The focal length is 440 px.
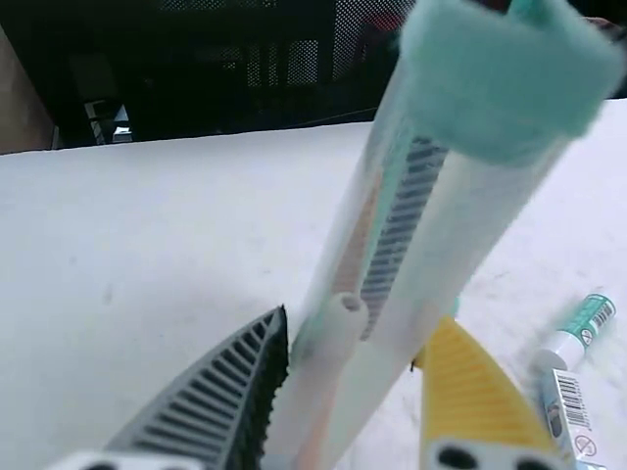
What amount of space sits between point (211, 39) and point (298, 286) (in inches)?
15.80

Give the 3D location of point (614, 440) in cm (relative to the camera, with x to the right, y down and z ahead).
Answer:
(16.6, 11.1, 24.4)

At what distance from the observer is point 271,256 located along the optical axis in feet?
1.12

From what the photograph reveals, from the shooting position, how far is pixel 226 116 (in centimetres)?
65.1

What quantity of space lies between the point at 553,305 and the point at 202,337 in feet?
0.81

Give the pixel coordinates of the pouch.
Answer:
(421, 256)

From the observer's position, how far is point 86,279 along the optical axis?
32.1 centimetres

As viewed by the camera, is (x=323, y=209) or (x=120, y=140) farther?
(x=120, y=140)

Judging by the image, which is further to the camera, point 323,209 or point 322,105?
point 322,105

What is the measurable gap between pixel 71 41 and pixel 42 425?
129.6 centimetres

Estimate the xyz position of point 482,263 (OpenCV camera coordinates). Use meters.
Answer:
(0.131, 0.018, 0.349)

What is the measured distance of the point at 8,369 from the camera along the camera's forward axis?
0.869 ft

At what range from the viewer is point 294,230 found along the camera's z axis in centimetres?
36.6

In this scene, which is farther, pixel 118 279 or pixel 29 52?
pixel 29 52

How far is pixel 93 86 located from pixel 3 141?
0.39m

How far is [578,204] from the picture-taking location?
1.357ft

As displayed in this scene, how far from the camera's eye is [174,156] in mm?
451

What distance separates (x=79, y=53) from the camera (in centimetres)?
126.0
